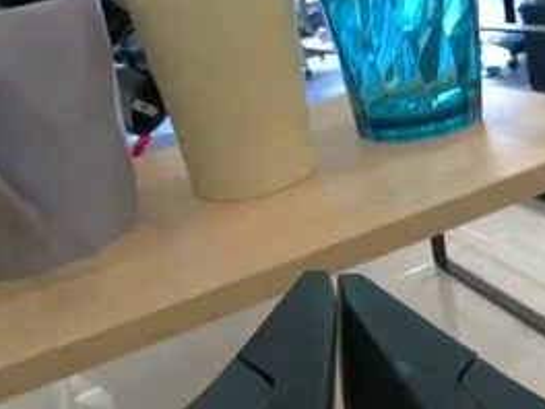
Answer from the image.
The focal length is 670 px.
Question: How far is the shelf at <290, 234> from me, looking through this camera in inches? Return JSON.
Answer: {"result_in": 9.8}

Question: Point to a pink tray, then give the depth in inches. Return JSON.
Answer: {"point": null, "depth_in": null}

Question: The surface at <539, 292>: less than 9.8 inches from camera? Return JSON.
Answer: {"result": false}

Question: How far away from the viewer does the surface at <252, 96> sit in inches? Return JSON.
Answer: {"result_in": 10.8}

